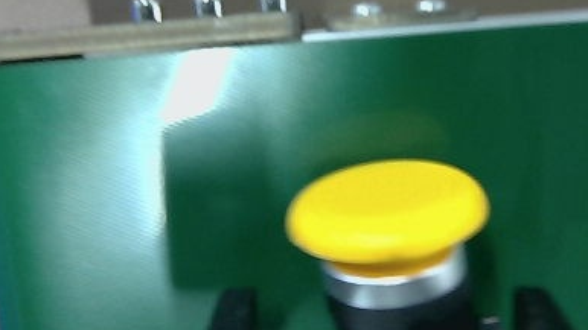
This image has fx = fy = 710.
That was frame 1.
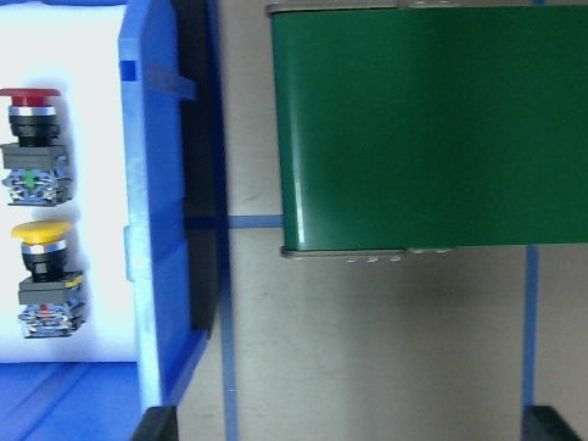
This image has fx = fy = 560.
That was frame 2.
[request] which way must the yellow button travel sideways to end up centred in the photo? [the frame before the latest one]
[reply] left
